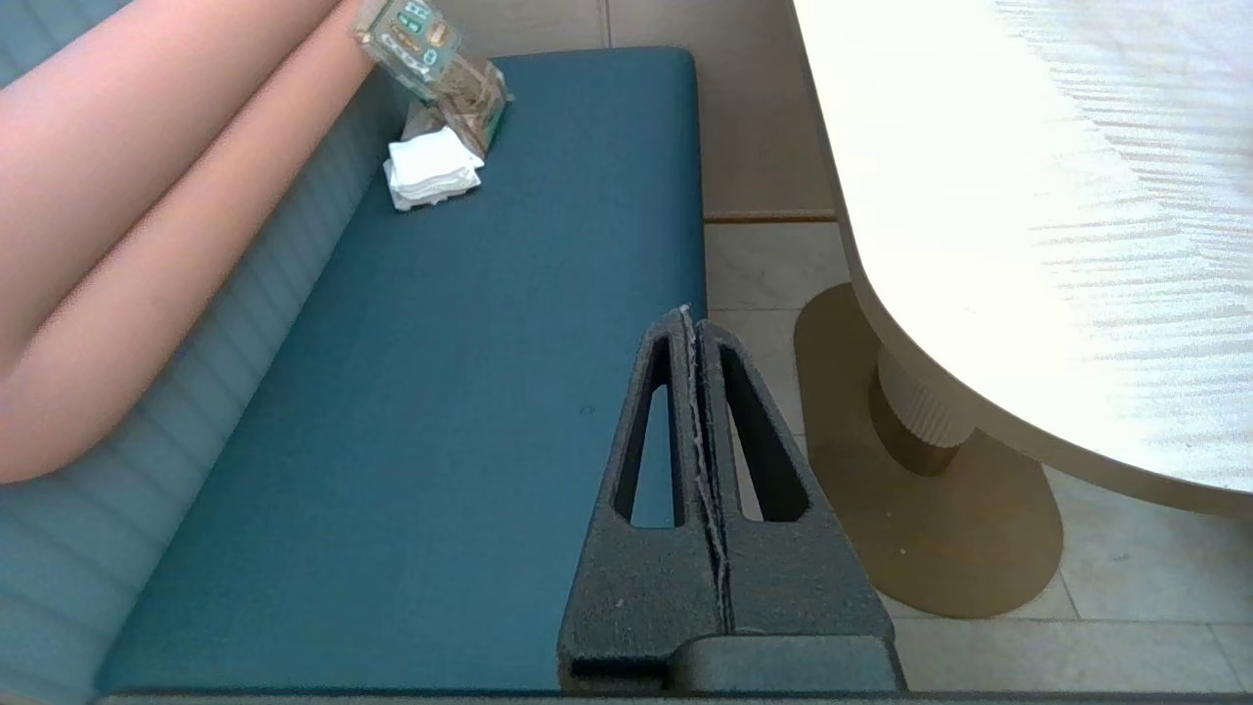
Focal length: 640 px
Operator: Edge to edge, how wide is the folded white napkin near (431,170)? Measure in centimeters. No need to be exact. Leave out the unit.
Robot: 15
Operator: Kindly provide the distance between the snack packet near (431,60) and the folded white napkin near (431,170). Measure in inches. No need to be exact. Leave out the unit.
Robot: 7
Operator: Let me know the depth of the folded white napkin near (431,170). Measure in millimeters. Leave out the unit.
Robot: 947
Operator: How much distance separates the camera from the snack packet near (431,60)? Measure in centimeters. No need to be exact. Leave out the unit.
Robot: 97
